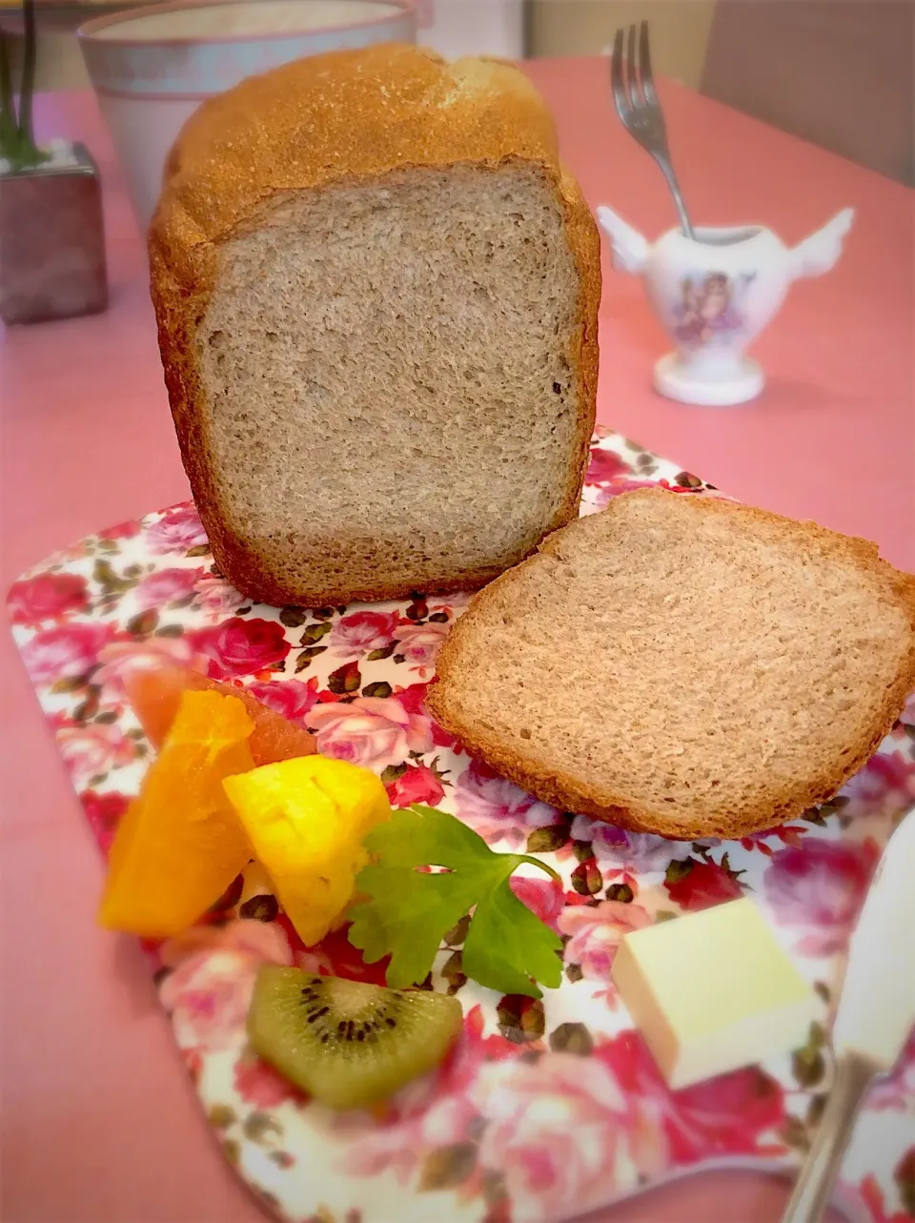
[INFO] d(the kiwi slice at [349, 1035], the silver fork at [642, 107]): 0.35m
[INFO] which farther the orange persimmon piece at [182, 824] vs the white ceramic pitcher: the white ceramic pitcher
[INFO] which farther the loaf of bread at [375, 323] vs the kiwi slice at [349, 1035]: the loaf of bread
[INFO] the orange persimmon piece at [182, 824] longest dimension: 0.06m
